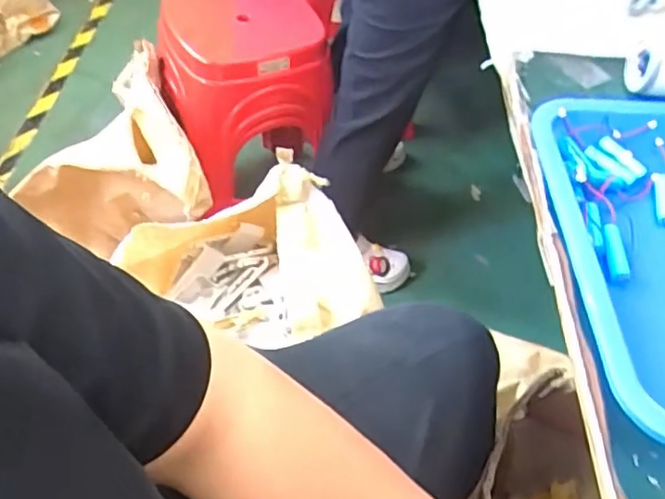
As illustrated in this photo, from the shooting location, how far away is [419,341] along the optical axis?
54.8 cm

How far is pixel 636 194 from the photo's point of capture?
50.1cm

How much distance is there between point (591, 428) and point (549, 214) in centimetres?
18.1

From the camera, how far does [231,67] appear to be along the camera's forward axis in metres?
0.994

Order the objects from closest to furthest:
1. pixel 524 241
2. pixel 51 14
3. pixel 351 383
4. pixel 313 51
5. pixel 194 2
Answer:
pixel 351 383, pixel 313 51, pixel 194 2, pixel 524 241, pixel 51 14

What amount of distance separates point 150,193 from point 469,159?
880 mm

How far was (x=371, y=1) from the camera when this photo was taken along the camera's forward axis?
84.4cm

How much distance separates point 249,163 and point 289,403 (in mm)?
1260

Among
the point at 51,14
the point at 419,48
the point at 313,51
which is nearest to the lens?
the point at 419,48

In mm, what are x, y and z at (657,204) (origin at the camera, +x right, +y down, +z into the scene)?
(267, -37, 493)

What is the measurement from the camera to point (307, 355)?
55.5cm

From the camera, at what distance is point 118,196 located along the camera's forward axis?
1.023 metres

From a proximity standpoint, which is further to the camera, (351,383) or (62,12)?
(62,12)

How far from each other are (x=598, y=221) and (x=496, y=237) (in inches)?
35.48

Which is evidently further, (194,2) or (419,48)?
(194,2)

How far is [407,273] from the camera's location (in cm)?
134.1

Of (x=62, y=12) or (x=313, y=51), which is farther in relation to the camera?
(x=62, y=12)

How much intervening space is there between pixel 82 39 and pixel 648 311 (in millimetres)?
1975

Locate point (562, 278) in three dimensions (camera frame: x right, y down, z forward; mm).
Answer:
(176, 22, 460)

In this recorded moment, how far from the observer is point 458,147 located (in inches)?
61.61

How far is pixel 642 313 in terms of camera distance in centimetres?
43.2

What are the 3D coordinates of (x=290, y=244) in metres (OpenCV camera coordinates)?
(-0.053, -0.007, 0.779)

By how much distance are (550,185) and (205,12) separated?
0.883 meters
